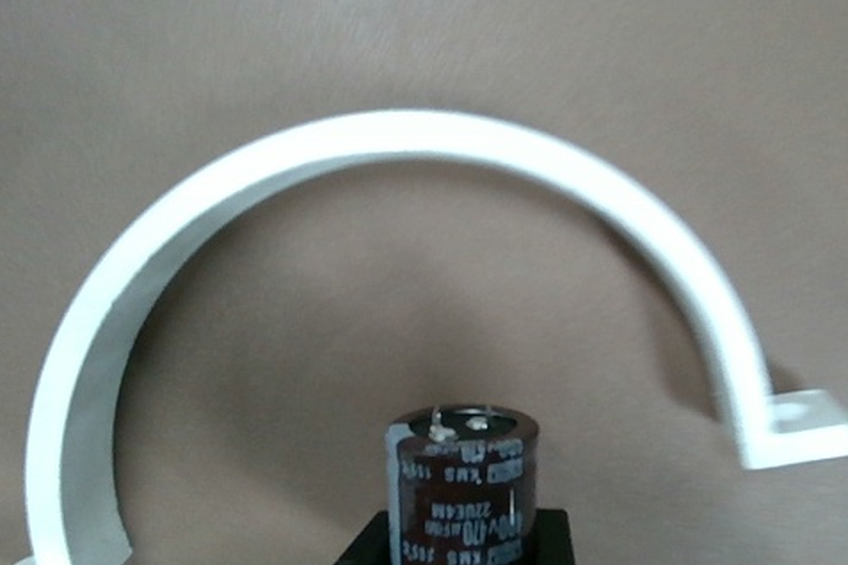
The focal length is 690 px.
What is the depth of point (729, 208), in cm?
16.7
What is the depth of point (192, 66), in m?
0.154
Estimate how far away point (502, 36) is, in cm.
15.7
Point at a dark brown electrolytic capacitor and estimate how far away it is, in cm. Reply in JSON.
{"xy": [464, 526], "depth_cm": 12.6}
